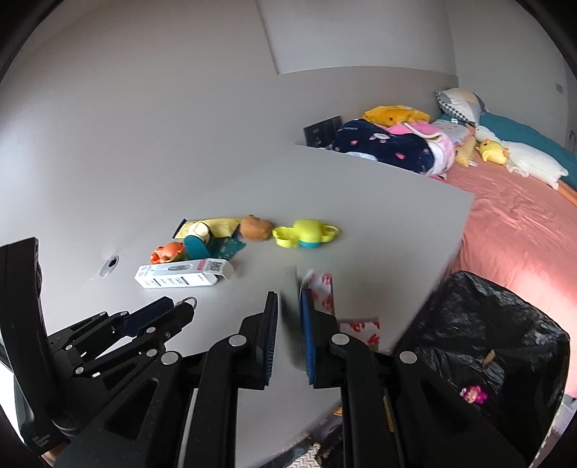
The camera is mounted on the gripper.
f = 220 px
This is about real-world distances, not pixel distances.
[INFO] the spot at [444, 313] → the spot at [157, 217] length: 64 centimetres.
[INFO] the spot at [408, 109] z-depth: 65 centimetres.
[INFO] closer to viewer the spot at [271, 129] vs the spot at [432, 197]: The spot at [432, 197].
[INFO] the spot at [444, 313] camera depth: 32 centimetres.
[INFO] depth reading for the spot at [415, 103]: 94 centimetres.
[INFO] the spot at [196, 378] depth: 6 centimetres.
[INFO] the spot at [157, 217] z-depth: 45 centimetres.
